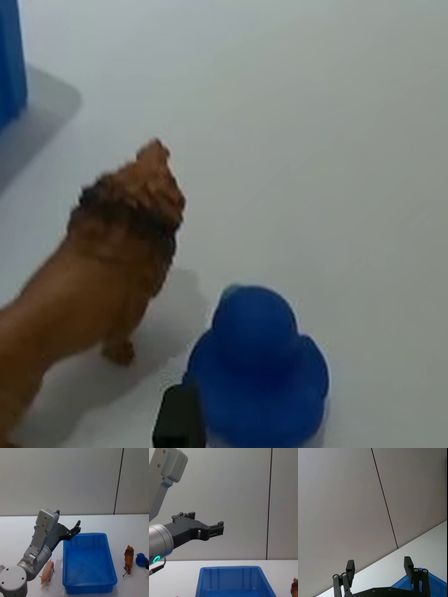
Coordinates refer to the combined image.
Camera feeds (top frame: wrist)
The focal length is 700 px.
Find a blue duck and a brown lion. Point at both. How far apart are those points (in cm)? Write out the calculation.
Blue duck: pixel (257, 370), depth ≈ 21.9 cm
Brown lion: pixel (80, 307), depth ≈ 20.3 cm
Difference across the image ≈ 5.5 cm
Depth difference = 21.9 − 20.3 = 1.6 cm
Total distance = √(difference across the image² + depth difference²) = √(5.5² + 1.6²) = 5.7 cm
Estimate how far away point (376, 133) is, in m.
0.349
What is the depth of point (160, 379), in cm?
24.3
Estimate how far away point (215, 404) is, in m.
0.222
